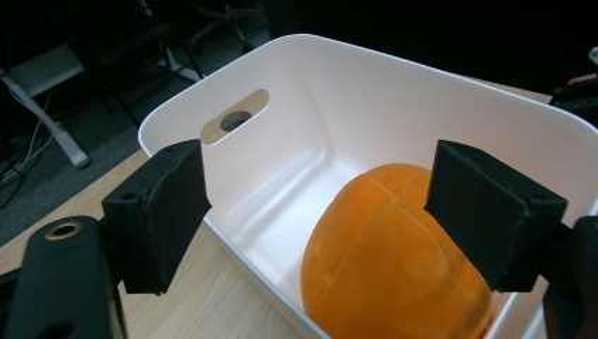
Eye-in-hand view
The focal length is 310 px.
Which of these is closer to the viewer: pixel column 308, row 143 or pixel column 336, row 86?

pixel column 336, row 86

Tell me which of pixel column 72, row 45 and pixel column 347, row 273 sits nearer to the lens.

pixel column 347, row 273

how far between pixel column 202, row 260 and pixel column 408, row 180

0.228m

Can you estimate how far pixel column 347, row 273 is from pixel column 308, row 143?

0.223m

